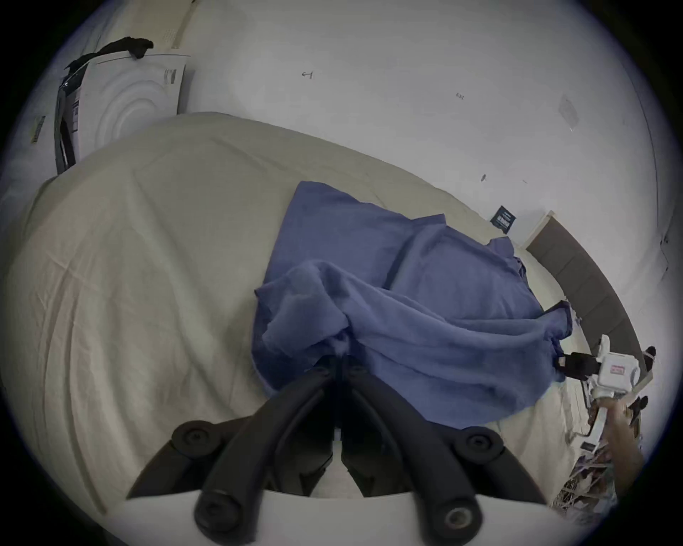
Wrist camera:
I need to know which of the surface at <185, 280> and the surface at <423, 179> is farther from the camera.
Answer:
The surface at <423, 179>.
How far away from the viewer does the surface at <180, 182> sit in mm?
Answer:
Approx. 198 mm.
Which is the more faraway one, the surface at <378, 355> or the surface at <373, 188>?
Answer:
The surface at <373, 188>.
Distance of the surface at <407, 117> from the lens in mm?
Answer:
Approx. 670 mm.
